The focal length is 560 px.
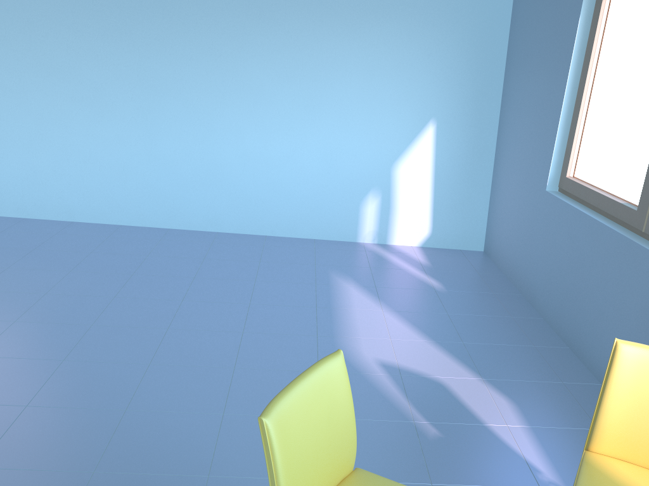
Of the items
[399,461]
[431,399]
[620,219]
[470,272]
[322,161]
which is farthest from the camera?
[322,161]

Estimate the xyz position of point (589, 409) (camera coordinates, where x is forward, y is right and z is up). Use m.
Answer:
(2.48, 1.17, -0.73)

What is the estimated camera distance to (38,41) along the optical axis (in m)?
4.09

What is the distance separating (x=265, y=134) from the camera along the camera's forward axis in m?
4.27

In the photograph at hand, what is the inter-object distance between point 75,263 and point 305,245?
1.63m

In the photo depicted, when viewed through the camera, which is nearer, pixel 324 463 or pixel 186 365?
pixel 324 463

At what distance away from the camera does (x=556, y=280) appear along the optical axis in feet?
10.5

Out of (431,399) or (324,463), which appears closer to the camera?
(324,463)

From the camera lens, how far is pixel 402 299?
3475 millimetres

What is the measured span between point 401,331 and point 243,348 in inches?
34.4

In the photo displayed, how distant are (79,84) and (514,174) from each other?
10.6 ft

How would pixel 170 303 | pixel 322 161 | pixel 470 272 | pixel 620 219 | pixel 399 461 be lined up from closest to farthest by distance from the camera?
pixel 399 461 → pixel 620 219 → pixel 170 303 → pixel 470 272 → pixel 322 161

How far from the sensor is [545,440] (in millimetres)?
2246

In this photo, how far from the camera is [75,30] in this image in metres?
4.08

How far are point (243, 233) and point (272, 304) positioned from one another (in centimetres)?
135

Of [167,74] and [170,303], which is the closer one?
[170,303]

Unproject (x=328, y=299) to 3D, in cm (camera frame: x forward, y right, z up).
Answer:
(340, 2, -34)

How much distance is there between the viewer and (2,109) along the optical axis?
4.25 meters

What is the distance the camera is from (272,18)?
13.5 ft

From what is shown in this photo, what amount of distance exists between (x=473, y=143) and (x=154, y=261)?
2.52 m

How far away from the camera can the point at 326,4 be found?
13.5ft

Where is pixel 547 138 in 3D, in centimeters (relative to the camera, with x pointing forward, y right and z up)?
(342, 136, 63)

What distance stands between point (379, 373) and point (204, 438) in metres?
0.89
